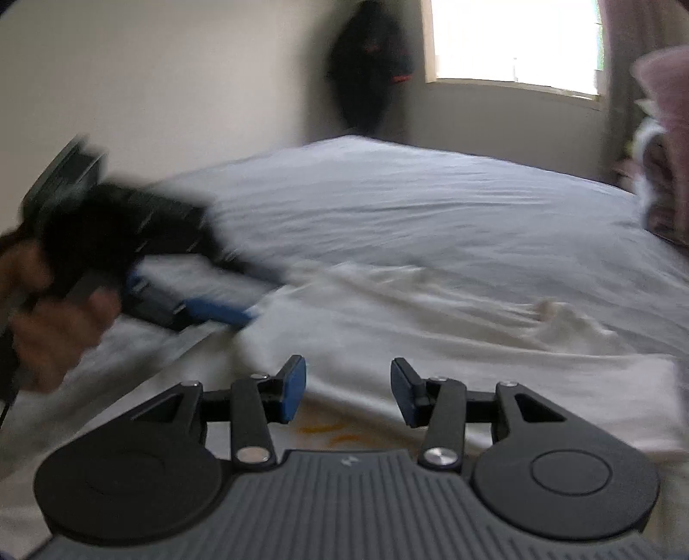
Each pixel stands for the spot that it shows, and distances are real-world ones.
Measured point to point, the spot at pixel 544,414 and the spot at pixel 336,213 are 46.7 centimetres apart.
The spot at pixel 373,387 appears at a camera distance of 19.5 centimetres.
The distance from the camera to the spot at pixel 506,228 is 44.4 centimetres.
From the lens, the spot at pixel 515,168 is about 97.6 centimetres away.
By my estimate, the spot at pixel 374,371 is 20.7 centimetres from the camera.
Of the spot at pixel 336,213 and the spot at pixel 544,414, the camera is closer to the spot at pixel 544,414.
Seen from the camera, the spot at pixel 592,275 lies at a depth of 30.8 centimetres.
